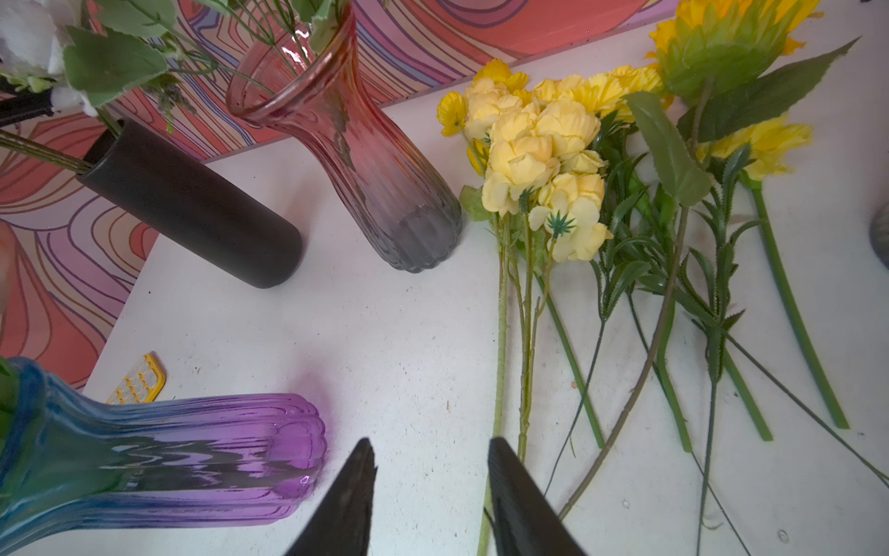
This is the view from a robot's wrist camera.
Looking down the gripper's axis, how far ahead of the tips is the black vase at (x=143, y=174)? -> 25.1 cm
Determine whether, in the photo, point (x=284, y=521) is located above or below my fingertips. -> below
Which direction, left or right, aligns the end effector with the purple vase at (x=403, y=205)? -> left
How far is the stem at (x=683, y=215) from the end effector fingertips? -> 24.5 cm
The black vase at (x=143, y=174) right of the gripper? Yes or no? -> no
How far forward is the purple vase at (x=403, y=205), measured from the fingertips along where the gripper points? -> 21.7 cm
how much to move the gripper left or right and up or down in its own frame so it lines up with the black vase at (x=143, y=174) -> 28.4 cm left; 3.5 cm up
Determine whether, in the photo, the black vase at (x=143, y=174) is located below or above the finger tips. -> above
